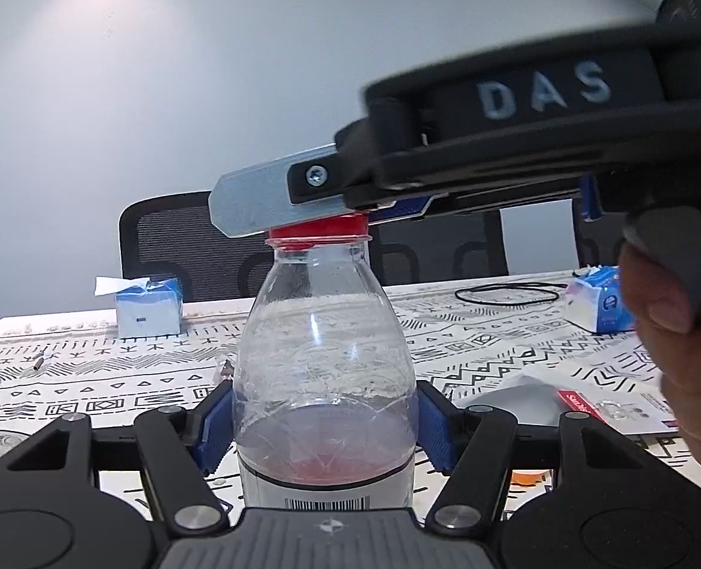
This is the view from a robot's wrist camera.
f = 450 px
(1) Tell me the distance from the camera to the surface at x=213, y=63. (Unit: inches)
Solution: about 58.8 inches
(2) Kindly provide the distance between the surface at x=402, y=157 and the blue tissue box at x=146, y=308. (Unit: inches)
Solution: about 23.4 inches
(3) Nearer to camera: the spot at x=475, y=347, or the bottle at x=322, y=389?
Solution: the bottle
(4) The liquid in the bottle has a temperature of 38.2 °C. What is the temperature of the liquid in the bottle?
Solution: The temperature of the liquid in the bottle is 38.2 °C.
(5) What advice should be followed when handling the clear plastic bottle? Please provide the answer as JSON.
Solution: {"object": "clear plastic bottle", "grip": "gentle but secure, on the sides of the body", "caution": "avoid squeezing hard, as the thin plastic may deform", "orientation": "keep upright"}
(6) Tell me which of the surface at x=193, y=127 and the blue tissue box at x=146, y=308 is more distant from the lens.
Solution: the surface at x=193, y=127
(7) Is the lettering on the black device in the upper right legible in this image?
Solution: Yes, the lettering is legible despite some slight softness, and it reads "DAS".
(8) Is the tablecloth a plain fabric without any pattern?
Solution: No, the tablecloth is covered with a dark pattern on a light background.
